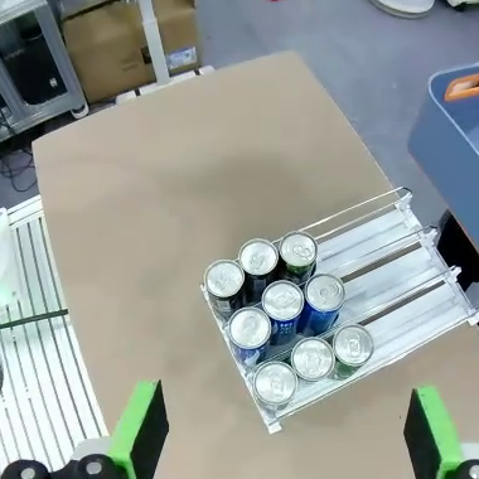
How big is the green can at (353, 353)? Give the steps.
True size ≈ 5.7 cm
Endpoints: (352, 325), (354, 372)
Apparent size = √((354 - 352)² + (372 - 325)²) = 47 px
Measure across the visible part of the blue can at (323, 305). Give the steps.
True size ≈ 4.3 cm
Endpoints: (305, 302), (340, 308)
Apparent size = √((340 - 305)² + (308 - 302)²) = 36 px
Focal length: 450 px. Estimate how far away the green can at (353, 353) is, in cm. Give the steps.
Distance = focal length · true size / apparent size = 450 · 5.7 / 47 = 54.6 cm
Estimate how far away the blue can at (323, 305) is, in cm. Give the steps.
Distance = focal length · true size / apparent size = 450 · 4.3 / 36 = 53.8 cm
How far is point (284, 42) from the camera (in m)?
2.098
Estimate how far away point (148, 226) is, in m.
0.743
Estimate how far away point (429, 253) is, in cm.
72.9
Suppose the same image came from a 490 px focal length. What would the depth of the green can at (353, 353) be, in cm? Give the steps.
Distance = focal length · true size / apparent size = 490 · 5.7 / 47 = 59.4 cm
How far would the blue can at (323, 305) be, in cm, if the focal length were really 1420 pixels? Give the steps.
Distance = focal length · true size / apparent size = 1420 · 4.3 / 36 = 169.6 cm
